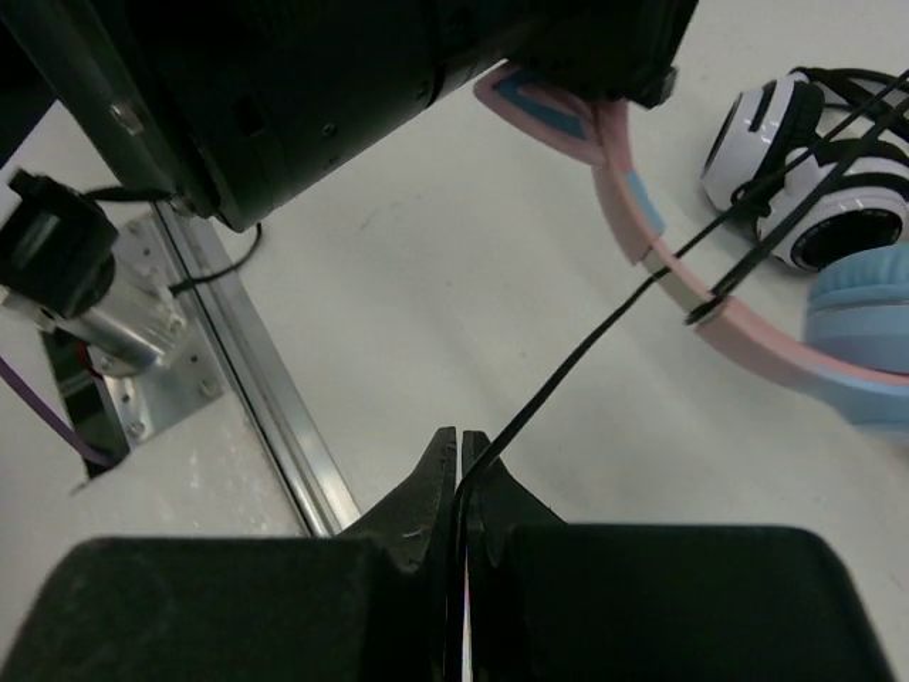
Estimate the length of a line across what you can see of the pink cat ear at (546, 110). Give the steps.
True span ≈ 1.5 cm
Endpoints: (533, 136), (559, 88)
Apparent span = sqrt((559 - 533)^2 + (136 - 88)^2) = 55 px
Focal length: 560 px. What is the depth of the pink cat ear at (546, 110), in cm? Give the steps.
Depth = focal length * true span / apparent span = 560 * 1.5 / 55 = 15.3 cm
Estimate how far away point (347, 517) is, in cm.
39.3
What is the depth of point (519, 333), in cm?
43.2
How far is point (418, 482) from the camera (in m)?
0.102
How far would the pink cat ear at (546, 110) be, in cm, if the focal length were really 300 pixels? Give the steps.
Depth = focal length * true span / apparent span = 300 * 1.5 / 55 = 8.2 cm
